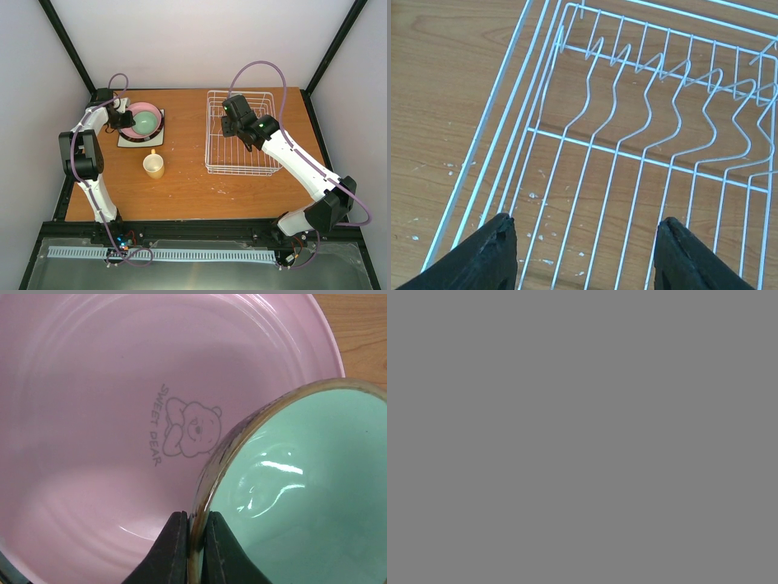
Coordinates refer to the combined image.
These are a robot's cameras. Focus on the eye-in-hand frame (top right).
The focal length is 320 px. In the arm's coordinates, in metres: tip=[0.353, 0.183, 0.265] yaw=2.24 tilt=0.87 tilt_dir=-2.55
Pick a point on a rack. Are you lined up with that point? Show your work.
Rack: at (668, 75)
Where the gripper would land if lowered vertically: (571, 241)
Gap right in the picture ≈ 0.120 m
Gap up in the picture ≈ 0.196 m
Picture right, in the arm's axes = (cos(yaw), sin(yaw)) = (cos(2.24), sin(2.24)) = (-0.620, 0.784)
Picture up, in the arm's axes = (-sin(yaw), cos(yaw)) = (-0.784, -0.620)
Move = gap right · picture right + gap up · picture up = 0.120 · (-0.620, 0.784) + 0.196 · (-0.784, -0.620) = (-0.228, -0.027) m
Goal = tip + move = (0.353, 0.183) + (-0.228, -0.027) = (0.125, 0.156) m
Length of the move = √((-0.228)² + (-0.027)²) = 0.230 m
Lined up (within 0.02 m)? 0.230 ≥ 0.02, so no
